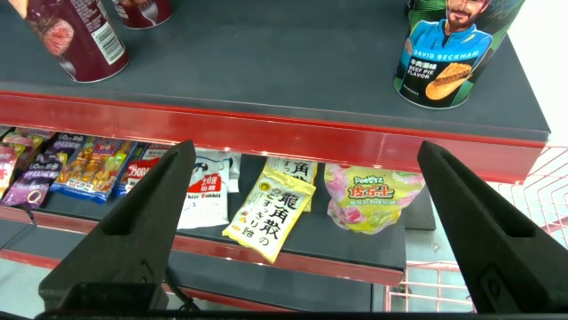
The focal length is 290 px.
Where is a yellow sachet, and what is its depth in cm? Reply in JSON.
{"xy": [270, 213], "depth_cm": 65.4}
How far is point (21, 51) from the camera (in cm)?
36.2
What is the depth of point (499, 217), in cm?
8.3
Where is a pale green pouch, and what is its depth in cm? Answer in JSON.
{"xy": [368, 196], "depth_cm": 54.4}
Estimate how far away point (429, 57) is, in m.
0.217
